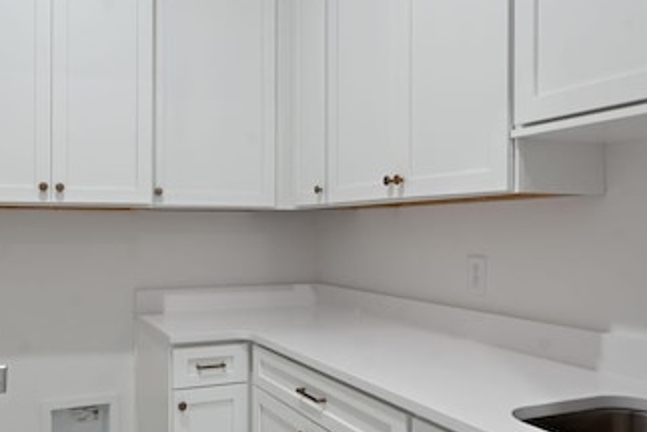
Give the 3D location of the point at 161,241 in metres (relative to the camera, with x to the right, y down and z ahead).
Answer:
(-0.73, 0.11, 2.57)

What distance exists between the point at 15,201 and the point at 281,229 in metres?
1.28

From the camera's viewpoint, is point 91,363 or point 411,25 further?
point 91,363

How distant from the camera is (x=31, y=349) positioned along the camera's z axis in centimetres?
230

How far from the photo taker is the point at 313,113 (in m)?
2.33

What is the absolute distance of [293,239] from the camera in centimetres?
291

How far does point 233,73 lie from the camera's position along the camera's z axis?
2406 mm

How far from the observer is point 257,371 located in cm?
202

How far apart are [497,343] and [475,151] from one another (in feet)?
2.19

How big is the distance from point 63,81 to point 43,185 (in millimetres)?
380

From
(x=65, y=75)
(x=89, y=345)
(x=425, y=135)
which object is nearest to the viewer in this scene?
(x=425, y=135)

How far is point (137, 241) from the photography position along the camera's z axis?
252 cm

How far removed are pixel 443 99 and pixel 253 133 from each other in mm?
994

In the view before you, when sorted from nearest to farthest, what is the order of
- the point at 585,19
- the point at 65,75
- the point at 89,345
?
the point at 585,19, the point at 65,75, the point at 89,345

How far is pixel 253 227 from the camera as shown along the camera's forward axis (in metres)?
2.80

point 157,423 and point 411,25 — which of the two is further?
point 157,423

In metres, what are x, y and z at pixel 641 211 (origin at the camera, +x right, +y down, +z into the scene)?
(0.75, -0.01, 1.55)

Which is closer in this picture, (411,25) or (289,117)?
(411,25)

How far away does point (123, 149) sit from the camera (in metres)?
2.13

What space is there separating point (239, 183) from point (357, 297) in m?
0.71

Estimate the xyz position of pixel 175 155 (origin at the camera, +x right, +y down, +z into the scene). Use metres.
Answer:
(-0.59, -0.24, 2.28)

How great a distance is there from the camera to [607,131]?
1401 mm

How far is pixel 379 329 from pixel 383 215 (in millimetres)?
541
